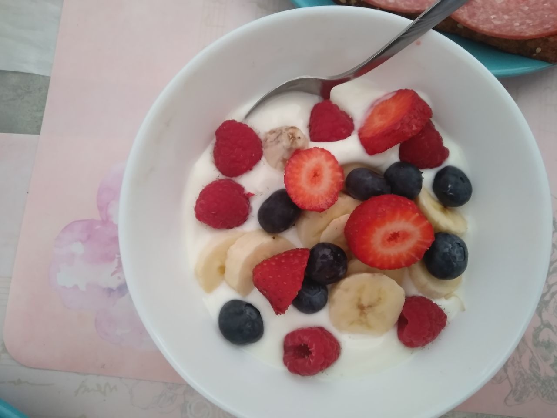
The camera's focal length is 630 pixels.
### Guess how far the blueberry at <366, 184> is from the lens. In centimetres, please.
22.8 cm

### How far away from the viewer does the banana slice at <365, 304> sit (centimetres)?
23.2 cm

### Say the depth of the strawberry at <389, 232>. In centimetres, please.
22.2 cm

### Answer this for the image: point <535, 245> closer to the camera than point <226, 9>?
yes

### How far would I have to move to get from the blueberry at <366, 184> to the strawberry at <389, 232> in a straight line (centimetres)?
2.0 cm

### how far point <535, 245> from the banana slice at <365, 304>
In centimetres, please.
6.3 cm

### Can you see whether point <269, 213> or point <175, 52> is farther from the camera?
point <175, 52>

